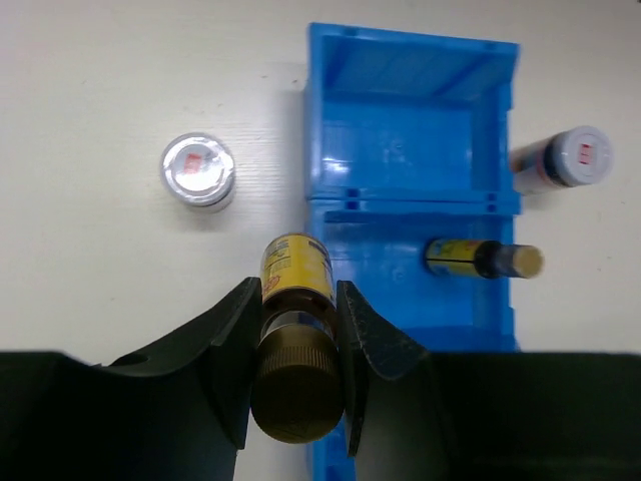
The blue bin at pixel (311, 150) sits 34.4 cm from the camera.
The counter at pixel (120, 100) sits 41.0 cm from the camera.
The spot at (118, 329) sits 40.8 cm from the camera.
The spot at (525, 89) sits 49.9 cm from the camera.
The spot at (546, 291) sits 50.2 cm from the camera.
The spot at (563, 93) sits 50.9 cm from the camera.
